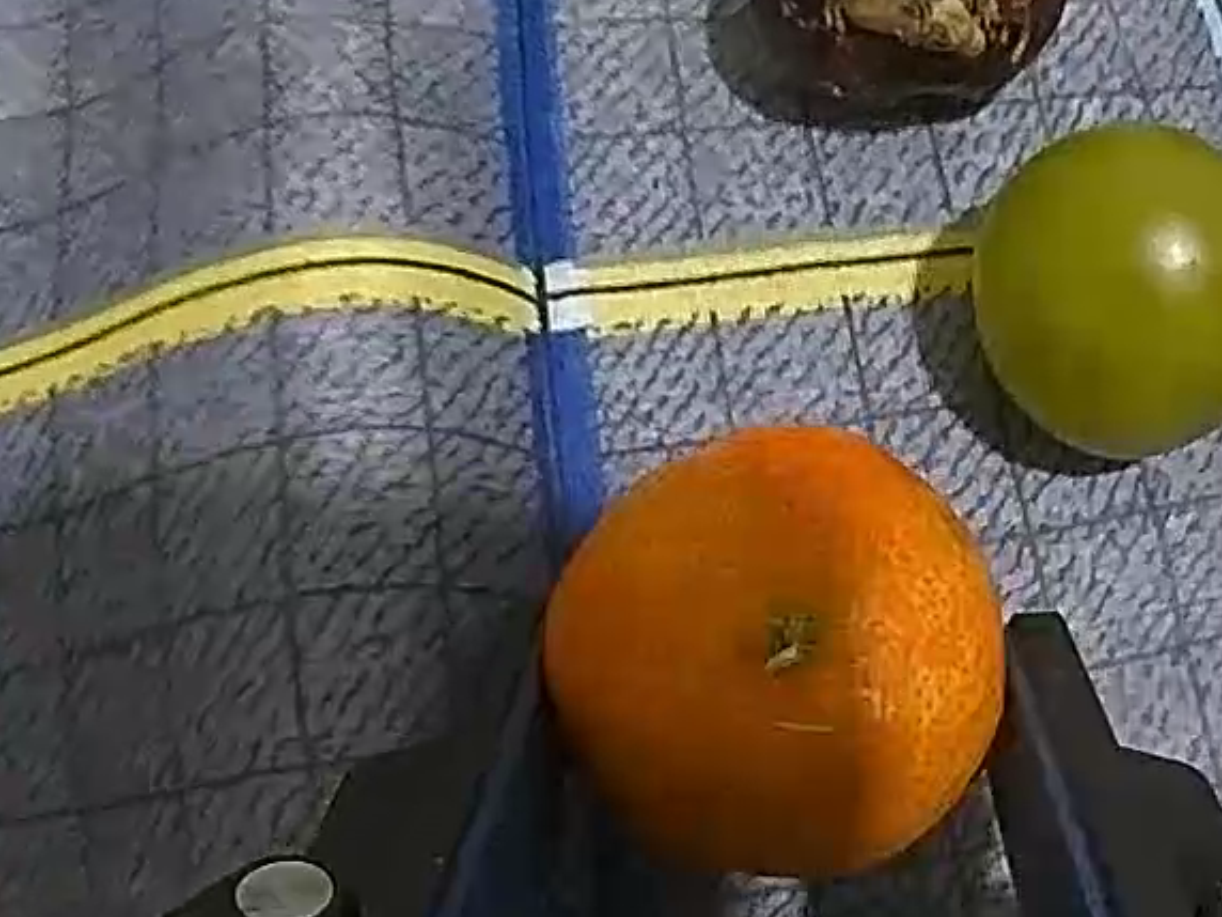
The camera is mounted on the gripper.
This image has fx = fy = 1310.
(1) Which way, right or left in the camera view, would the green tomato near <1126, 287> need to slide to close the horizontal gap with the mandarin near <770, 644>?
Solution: left
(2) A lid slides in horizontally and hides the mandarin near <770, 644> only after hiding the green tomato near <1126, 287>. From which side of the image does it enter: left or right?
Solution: right
